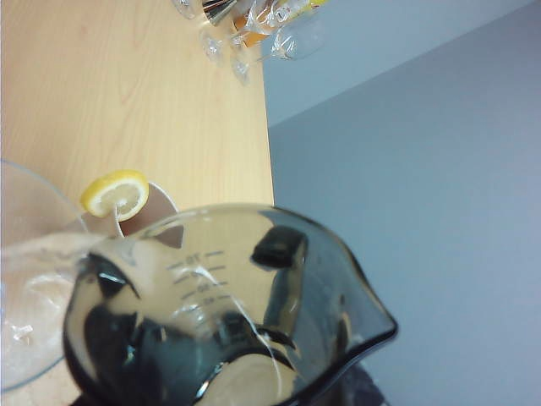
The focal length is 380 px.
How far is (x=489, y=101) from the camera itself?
183.4 centimetres

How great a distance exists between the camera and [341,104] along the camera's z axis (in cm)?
234.2

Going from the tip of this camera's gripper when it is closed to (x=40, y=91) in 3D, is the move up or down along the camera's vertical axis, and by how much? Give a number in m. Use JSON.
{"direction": "up", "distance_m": 0.144}

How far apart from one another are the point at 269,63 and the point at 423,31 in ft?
2.760

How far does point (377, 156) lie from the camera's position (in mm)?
2010

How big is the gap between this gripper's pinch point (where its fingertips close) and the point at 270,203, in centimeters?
68.0

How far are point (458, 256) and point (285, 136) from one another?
1.298 meters

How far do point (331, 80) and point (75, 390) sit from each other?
2.236 meters

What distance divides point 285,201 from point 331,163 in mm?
338

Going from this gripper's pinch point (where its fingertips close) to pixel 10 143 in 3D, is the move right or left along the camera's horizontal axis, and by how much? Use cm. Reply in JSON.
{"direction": "left", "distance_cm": 21.8}

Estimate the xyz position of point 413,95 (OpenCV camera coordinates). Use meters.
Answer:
(0.750, -0.578, 2.092)

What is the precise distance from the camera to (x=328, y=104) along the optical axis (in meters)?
2.397

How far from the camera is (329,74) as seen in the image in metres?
2.260

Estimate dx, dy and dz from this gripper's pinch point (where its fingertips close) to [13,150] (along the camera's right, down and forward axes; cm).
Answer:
(-21.6, -8.1, 23.5)

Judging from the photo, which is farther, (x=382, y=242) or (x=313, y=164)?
(x=313, y=164)

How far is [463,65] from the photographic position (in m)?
2.013

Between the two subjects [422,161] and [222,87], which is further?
[422,161]

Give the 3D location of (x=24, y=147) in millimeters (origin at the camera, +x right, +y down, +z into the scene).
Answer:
(-222, -48, 341)

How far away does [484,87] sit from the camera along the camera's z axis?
1887 millimetres

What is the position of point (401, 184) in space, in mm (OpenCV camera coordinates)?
(609, -82, 1853)

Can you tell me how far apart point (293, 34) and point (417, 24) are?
4.987 feet

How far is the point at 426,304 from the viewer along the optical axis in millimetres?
1527

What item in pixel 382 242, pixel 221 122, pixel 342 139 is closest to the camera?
pixel 221 122

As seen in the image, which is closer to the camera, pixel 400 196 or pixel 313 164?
pixel 400 196

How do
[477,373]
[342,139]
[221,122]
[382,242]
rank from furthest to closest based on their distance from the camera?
[342,139]
[382,242]
[477,373]
[221,122]

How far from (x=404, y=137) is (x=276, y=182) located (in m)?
0.759

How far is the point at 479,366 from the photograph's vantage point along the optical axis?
1345 millimetres
